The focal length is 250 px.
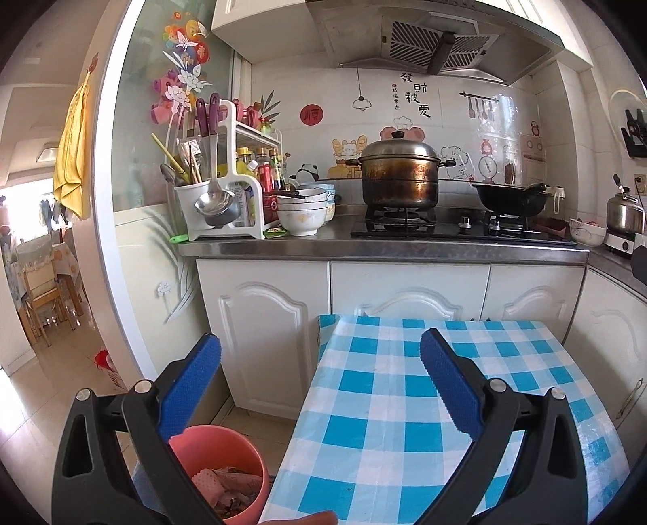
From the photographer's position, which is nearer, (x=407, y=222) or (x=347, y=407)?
(x=347, y=407)

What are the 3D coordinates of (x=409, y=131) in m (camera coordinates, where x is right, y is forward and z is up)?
(0.388, 0.922, 0.575)

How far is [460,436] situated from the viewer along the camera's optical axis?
25.3 centimetres

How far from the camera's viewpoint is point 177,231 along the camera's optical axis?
0.692 metres

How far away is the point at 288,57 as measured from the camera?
0.896 meters

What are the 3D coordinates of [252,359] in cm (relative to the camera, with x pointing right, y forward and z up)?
(-22.4, 75.5, -31.7)

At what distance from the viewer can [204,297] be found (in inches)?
28.31

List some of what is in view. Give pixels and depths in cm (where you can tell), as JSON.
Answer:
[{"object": "table", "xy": [388, 436], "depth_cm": 28.0}, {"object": "bin", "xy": [227, 452], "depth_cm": 37.5}, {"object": "trash", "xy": [231, 485]}]

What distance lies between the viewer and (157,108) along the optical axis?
1.702ft

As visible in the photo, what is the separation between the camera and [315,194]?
64.9cm

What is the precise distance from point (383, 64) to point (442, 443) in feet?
4.232

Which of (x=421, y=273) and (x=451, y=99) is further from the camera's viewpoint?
(x=451, y=99)

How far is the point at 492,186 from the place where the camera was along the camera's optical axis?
0.644 meters

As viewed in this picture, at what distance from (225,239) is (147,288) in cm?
28.5

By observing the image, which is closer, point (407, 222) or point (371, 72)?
point (407, 222)

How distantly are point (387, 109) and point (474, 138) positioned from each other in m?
0.421

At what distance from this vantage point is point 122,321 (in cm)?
46.0

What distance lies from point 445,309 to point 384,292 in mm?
173
